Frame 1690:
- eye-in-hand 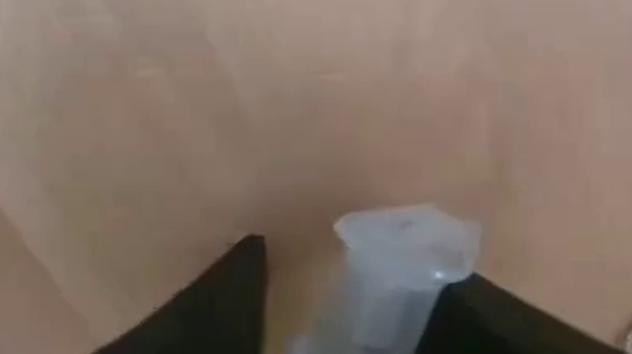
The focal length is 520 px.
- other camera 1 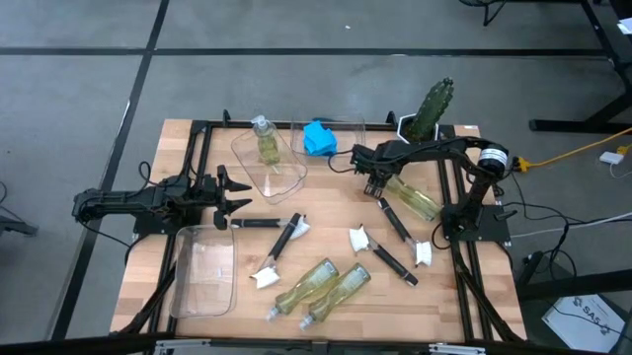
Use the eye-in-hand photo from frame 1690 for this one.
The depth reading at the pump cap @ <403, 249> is 0.084 meters.
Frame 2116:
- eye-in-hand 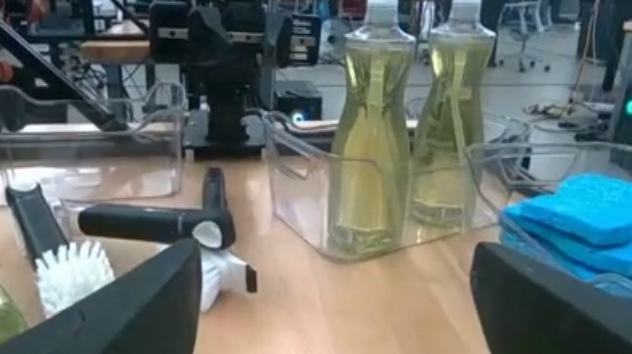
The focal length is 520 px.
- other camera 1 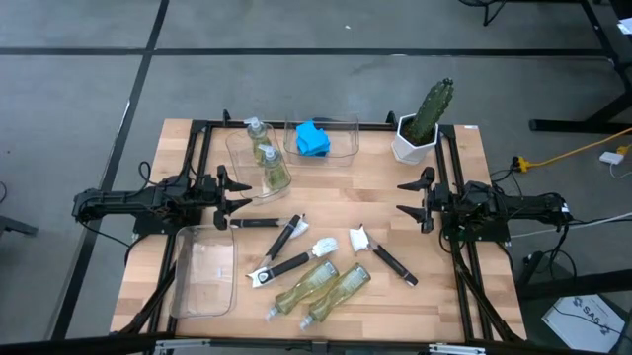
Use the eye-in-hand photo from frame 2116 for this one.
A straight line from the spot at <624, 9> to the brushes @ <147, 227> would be 3.702 meters long.
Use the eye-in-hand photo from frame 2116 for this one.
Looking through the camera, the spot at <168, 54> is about 0.554 meters away.
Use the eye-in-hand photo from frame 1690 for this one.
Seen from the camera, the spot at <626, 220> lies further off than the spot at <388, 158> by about 0.030 meters.
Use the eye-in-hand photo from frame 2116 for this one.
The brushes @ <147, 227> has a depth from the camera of 0.449 meters.
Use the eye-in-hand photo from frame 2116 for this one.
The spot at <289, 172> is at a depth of 0.551 meters.
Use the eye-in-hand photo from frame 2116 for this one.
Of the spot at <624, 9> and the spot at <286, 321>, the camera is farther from the spot at <624, 9>.
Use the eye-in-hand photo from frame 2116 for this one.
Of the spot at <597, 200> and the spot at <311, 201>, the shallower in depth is the spot at <597, 200>.
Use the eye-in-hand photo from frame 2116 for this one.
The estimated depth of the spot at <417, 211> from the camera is 0.547 meters.
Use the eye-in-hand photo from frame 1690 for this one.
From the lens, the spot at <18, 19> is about 0.080 meters away.
